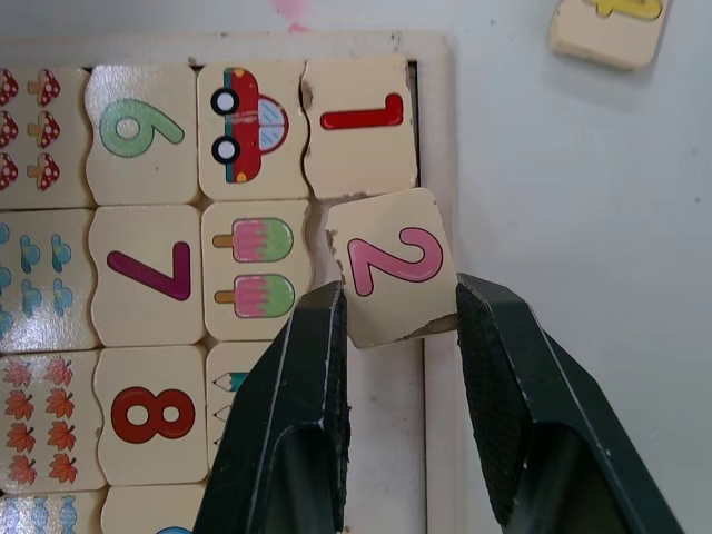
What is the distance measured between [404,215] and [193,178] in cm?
5.4

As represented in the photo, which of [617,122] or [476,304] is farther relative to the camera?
[617,122]

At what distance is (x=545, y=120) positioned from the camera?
0.11 m

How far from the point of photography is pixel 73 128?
0.11 metres

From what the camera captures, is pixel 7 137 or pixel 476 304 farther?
pixel 7 137

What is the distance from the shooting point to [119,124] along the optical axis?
0.11m

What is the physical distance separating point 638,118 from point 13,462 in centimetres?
18.6

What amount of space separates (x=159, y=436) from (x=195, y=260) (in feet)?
0.15

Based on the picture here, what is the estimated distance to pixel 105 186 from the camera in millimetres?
110

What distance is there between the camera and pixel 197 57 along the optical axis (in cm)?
11.0

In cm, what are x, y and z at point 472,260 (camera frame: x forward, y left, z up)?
(11.2, -3.0, 0.1)

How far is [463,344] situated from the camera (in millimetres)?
93

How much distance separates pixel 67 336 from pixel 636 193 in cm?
15.3

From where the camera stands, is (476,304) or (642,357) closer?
(476,304)

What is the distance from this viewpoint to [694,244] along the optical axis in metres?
0.11

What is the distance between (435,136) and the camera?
11.0 cm

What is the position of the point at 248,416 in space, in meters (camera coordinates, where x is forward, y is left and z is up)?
(0.062, 0.015, -0.021)

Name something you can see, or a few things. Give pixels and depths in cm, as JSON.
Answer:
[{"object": "puzzle board", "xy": [224, 46], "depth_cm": 11.0}]
